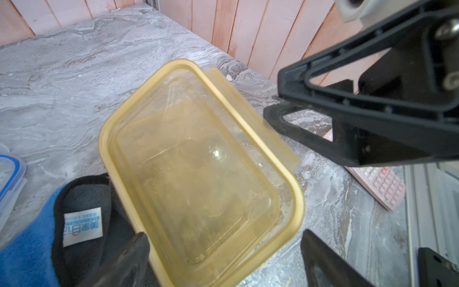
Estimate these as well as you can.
> In which direction, left or right, would the blue cloth seen at x=35, y=271 travel across the frame if it were taken away from the middle?
left
> Does the part of the blue cloth seen at x=35, y=271 fall inside the right half of the frame?
no
